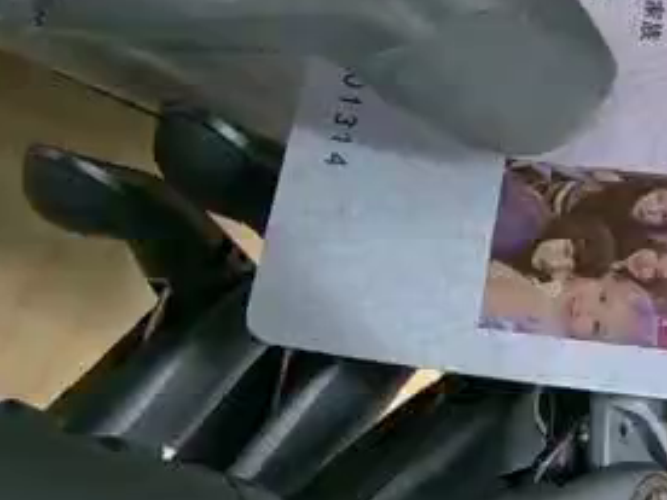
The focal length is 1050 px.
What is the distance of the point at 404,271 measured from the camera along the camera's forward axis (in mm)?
125

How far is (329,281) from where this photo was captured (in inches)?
4.99

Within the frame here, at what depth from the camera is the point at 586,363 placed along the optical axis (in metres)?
0.119

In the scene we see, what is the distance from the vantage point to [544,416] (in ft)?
0.423

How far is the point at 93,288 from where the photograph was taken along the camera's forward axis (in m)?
0.203

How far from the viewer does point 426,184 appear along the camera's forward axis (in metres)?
0.127

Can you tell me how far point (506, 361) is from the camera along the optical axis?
121 mm
